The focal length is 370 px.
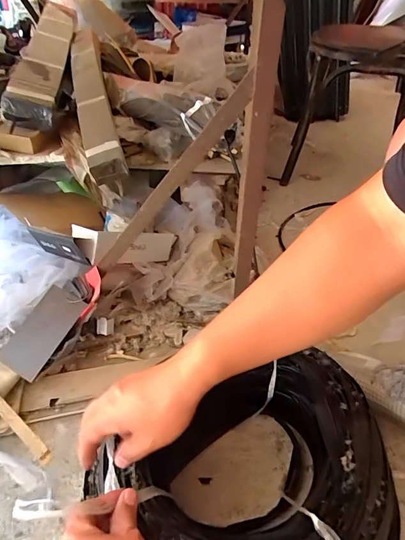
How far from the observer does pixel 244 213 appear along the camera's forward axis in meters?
0.63

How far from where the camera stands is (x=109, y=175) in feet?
2.82

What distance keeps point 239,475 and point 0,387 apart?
1.433 feet

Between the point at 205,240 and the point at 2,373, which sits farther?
the point at 205,240

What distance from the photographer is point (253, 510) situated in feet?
1.83

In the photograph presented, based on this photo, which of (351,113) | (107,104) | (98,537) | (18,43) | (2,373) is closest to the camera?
(98,537)

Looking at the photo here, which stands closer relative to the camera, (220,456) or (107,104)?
(220,456)

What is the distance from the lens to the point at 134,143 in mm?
1040

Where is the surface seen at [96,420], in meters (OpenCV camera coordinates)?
(-0.115, 0.164, 0.402)

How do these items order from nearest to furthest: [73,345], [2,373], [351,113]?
[2,373]
[73,345]
[351,113]

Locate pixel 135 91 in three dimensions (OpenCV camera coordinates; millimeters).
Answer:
(-190, -504, 1044)

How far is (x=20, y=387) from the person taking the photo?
669 millimetres

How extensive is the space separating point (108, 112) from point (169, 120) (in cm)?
24.3

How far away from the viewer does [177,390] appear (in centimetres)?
37.5

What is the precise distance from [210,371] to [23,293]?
51.3cm

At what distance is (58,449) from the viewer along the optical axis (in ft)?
1.98

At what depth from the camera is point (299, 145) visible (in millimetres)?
1265

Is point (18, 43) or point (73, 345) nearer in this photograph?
point (73, 345)

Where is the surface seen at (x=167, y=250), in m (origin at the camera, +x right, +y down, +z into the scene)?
(-0.089, -0.050, 0.941)

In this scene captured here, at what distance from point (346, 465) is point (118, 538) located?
29.7 centimetres

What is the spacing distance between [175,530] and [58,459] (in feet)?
0.88

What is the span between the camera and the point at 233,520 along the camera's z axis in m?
0.55

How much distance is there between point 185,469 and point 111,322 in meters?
0.32
